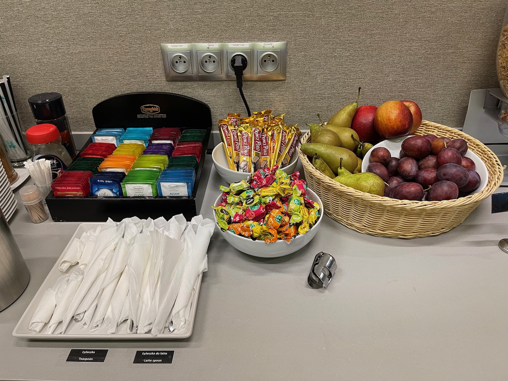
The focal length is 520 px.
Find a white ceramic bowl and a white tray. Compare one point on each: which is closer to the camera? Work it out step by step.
White ceramic bowl: at (396, 151), depth ≈ 113.7 cm
White tray: at (75, 326), depth ≈ 86.6 cm
Compare the depths: 86.6 < 113.7
Closer to the camera: white tray
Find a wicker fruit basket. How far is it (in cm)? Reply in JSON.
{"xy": [400, 210], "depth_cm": 97.9}
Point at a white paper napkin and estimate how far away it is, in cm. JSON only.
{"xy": [192, 272], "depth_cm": 91.6}
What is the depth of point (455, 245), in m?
1.028
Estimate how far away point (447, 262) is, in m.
0.988
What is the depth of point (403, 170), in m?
1.051
